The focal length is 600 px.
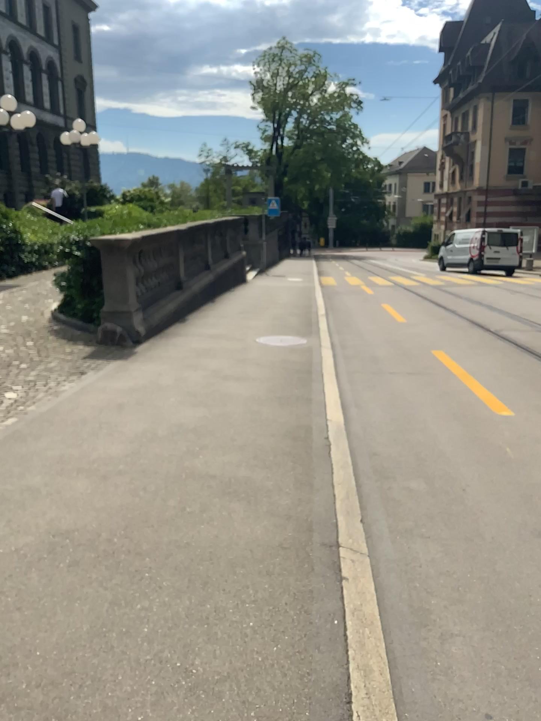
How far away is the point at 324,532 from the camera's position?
294 centimetres

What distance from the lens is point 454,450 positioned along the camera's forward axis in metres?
4.13

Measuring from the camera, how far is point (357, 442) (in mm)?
4254

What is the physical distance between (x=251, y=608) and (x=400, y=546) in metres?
0.96

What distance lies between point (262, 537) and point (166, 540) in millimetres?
448

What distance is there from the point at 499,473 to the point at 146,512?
2.20 meters

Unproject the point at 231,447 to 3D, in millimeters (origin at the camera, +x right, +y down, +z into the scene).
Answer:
(-254, 633, 3986)

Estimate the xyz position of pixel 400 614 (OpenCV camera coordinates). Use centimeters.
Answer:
(52, 105, 241)

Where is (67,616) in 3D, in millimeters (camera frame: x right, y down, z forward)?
(-748, 980, 2227)

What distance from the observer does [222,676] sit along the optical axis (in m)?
1.95

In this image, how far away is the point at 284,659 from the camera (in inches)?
80.2

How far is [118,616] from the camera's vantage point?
7.31 feet

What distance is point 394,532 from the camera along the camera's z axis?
121 inches

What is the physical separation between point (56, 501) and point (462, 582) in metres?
2.06

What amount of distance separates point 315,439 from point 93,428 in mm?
1617

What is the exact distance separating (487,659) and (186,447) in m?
2.29

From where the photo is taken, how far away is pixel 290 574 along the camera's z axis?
2.54m

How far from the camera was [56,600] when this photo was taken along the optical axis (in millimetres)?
2328
